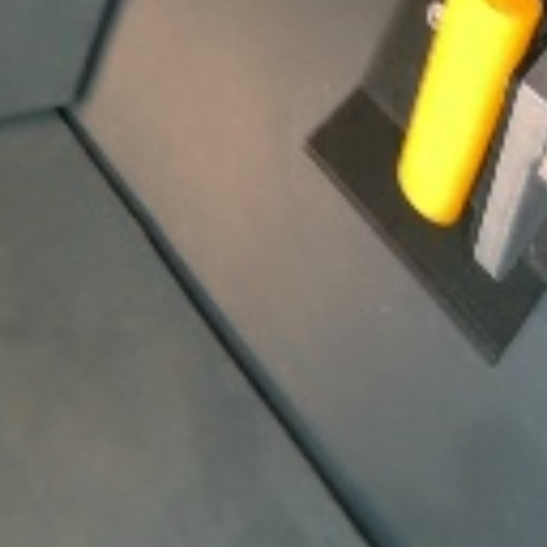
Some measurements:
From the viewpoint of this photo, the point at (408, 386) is 35.7 cm away.
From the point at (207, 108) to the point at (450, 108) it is 18.4 cm.
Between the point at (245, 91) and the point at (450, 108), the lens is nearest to the point at (450, 108).
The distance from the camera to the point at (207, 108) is 40.5 cm.
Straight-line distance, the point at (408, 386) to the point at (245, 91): 15.6 cm.
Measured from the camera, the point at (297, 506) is 38.2 cm away.
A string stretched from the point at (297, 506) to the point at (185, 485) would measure 6.3 cm.
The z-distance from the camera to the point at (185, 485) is 38.9 cm.
